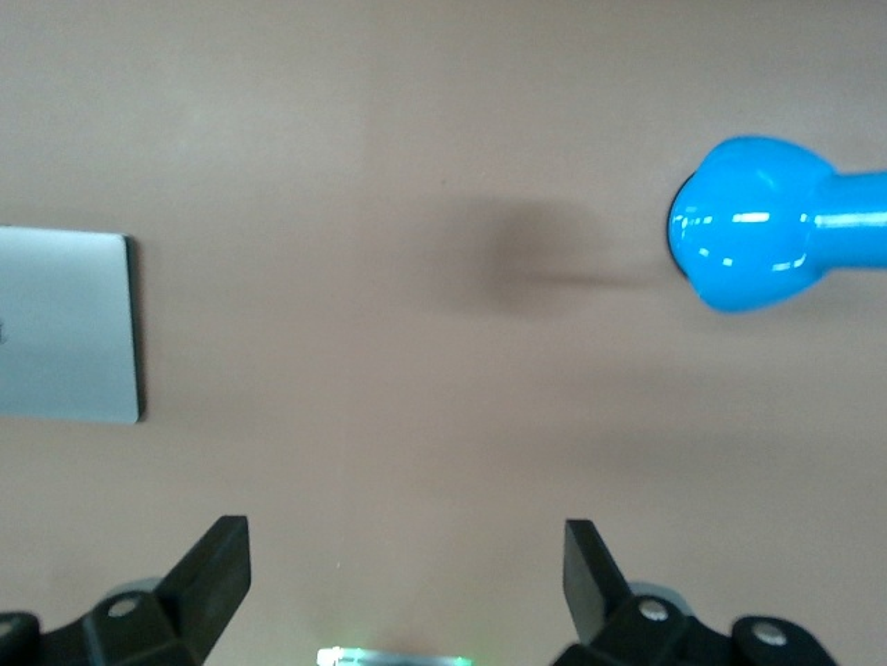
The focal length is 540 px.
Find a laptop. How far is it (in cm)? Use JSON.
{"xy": [69, 350], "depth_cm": 58.6}
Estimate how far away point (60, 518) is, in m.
0.64
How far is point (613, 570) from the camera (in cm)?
12.0
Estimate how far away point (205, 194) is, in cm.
56.0
